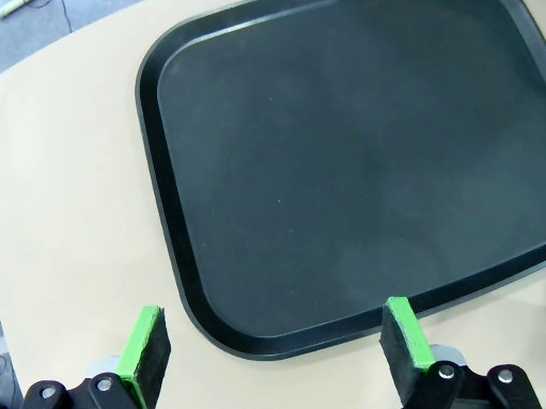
1. What is the depth value of point [348, 159]?
27.1 cm
2. Tell me the distance between the camera and point [205, 342].
26.8 cm
3. Give the depth of point [169, 268] relative to the camera.
27.8 cm
